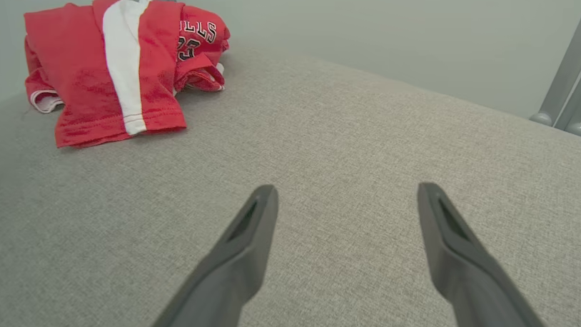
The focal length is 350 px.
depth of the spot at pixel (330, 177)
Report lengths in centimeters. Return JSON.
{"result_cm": 29.2}
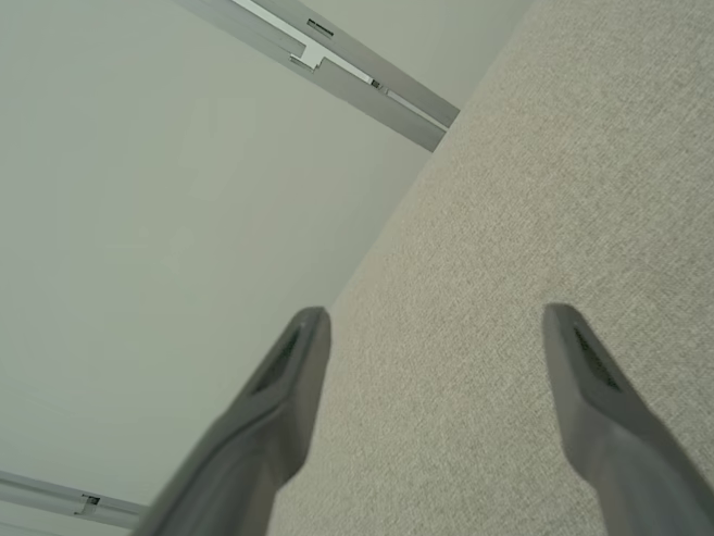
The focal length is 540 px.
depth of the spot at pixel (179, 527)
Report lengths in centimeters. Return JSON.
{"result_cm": 6.4}
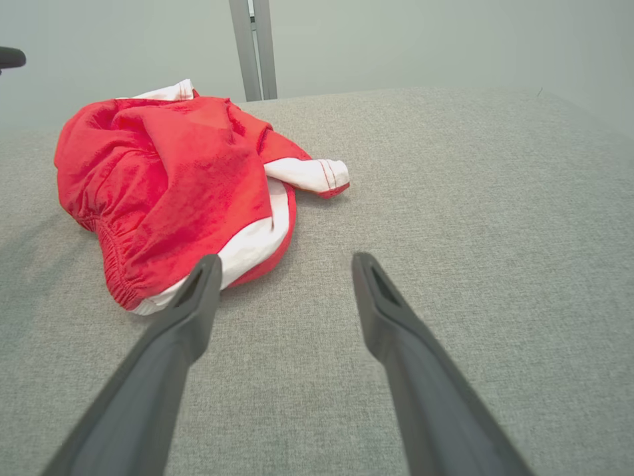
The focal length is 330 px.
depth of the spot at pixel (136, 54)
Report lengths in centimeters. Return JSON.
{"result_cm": 66.3}
